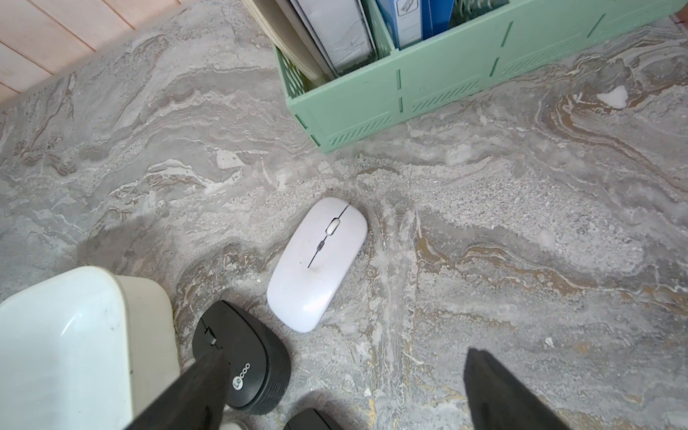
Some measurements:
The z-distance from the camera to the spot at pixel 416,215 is 268 millimetres.
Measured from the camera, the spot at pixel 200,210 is 323 millimetres away.
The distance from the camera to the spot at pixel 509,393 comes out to 74 millimetres.
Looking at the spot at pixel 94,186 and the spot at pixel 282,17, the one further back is the spot at pixel 94,186.
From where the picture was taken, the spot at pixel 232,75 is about 345 millimetres away.
